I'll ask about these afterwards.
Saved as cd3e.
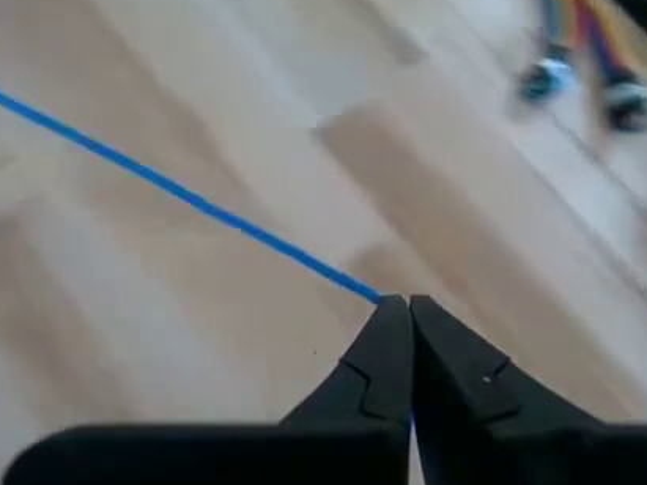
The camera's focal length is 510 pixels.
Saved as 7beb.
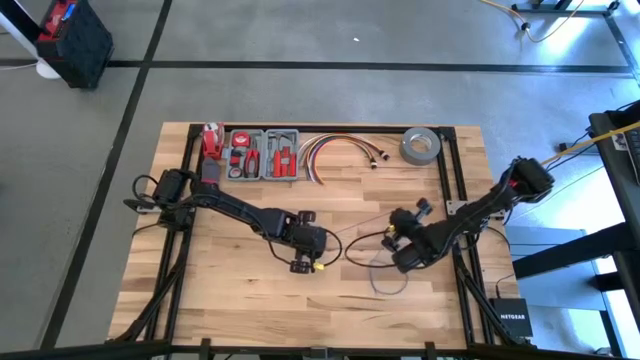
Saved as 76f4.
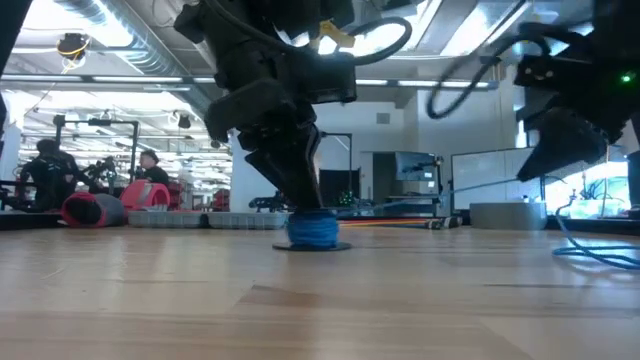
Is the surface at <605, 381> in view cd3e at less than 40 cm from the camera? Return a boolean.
True

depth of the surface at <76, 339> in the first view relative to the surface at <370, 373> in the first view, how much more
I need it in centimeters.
8.8

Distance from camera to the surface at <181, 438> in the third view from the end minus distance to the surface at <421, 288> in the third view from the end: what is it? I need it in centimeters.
-16.3

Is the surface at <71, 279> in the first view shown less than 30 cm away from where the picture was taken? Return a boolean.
True

